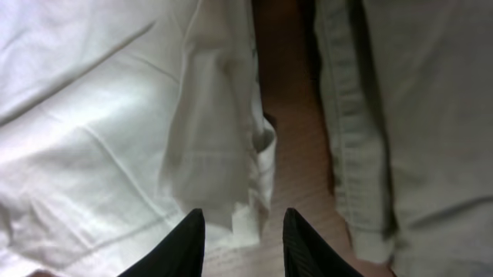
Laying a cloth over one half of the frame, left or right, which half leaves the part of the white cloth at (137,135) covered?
Left

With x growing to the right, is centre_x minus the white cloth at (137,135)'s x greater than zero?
Yes

